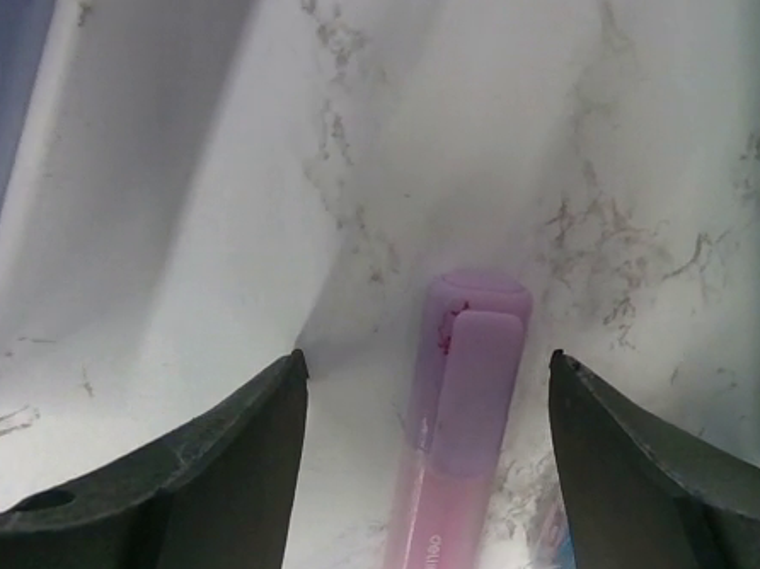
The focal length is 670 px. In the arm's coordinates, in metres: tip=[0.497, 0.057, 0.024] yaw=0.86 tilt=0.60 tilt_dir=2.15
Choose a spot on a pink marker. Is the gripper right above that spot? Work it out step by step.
Pink marker: pixel (477, 312)
Going straight down, the gripper lands at: (426, 373)
Offset right in the picture ~ 0.010 m
Offset up in the picture ~ 0.016 m
Picture right, in the arm's axes = (cos(yaw), sin(yaw)) = (cos(0.86), sin(0.86)) = (0.652, 0.758)
Picture up, in the arm's axes = (-sin(yaw), cos(yaw)) = (-0.758, 0.652)
Move = offset right * picture right + offset up * picture up = 0.010 * (0.652, 0.758) + 0.016 * (-0.758, 0.652) = (-0.006, 0.018) m
Goal = tip + move = (0.497, 0.057) + (-0.006, 0.018) = (0.491, 0.075) m
Length of the move = sqrt((-0.006)**2 + 0.018**2) = 0.019 m
Lined up (within 0.02 m)? 0.019 < 0.02, so yes
